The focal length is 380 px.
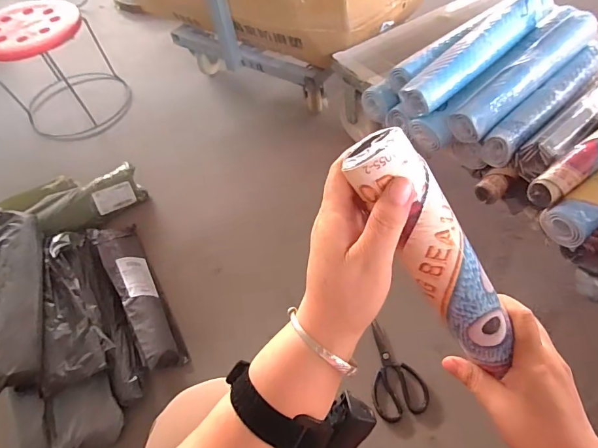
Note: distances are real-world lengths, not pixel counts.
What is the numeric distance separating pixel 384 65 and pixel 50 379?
1.050 metres

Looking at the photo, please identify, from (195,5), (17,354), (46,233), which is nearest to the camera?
(17,354)

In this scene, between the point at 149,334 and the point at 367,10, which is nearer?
the point at 149,334

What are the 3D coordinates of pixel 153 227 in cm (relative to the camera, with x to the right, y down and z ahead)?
(-40.3, 1.0, 111.8)

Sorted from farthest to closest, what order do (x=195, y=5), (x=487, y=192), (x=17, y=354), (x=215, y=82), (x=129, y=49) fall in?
1. (x=129, y=49)
2. (x=215, y=82)
3. (x=195, y=5)
4. (x=17, y=354)
5. (x=487, y=192)

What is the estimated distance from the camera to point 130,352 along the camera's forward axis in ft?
2.943

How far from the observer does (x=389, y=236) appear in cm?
23.8

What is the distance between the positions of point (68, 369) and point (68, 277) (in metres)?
0.220

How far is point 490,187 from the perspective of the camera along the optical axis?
676mm

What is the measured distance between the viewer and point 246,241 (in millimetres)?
1041

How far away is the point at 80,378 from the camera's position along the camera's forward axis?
828mm

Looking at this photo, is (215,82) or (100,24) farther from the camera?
(100,24)

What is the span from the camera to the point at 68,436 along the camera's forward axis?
771 mm

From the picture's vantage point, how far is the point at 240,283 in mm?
984

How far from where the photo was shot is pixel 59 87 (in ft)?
4.634

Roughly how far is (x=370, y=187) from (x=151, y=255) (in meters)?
0.930

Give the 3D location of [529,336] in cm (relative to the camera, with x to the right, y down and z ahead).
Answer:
(19.6, 9.6, 30.9)

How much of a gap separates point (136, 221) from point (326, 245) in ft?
3.275

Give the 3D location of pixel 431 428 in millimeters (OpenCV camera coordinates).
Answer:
(269, 413, 750)

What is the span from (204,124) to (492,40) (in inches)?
44.05

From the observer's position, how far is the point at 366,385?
2.668ft

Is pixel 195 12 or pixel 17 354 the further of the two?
pixel 195 12

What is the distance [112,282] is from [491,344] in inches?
35.52
